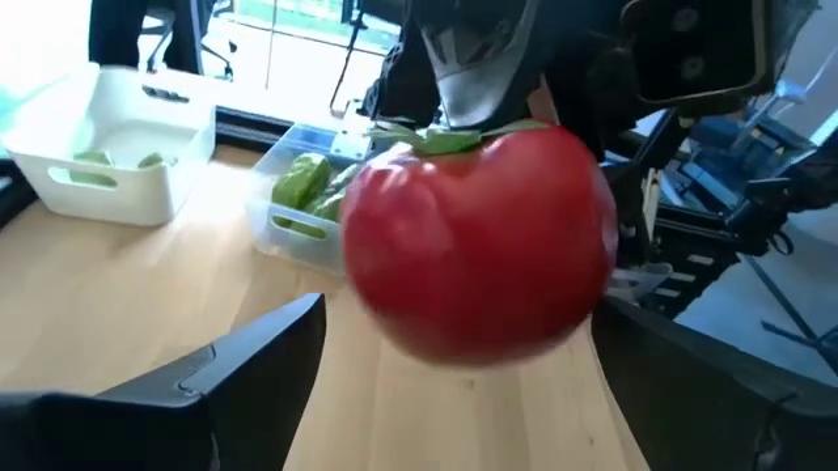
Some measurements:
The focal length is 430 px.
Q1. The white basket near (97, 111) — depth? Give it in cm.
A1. 50.8 cm

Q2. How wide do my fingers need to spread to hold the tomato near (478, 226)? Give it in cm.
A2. 6.6 cm

